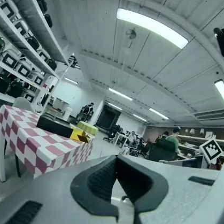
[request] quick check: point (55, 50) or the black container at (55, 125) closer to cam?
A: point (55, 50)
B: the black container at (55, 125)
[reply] B: the black container at (55, 125)
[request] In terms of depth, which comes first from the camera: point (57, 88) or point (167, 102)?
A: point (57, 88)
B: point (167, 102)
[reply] B: point (167, 102)
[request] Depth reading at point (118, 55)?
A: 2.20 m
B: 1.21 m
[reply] A: 2.20 m
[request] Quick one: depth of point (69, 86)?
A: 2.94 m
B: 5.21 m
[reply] B: 5.21 m
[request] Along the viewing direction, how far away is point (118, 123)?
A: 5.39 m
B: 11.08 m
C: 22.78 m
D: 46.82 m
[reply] A: 5.39 m
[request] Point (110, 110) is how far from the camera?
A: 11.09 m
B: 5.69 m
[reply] B: 5.69 m
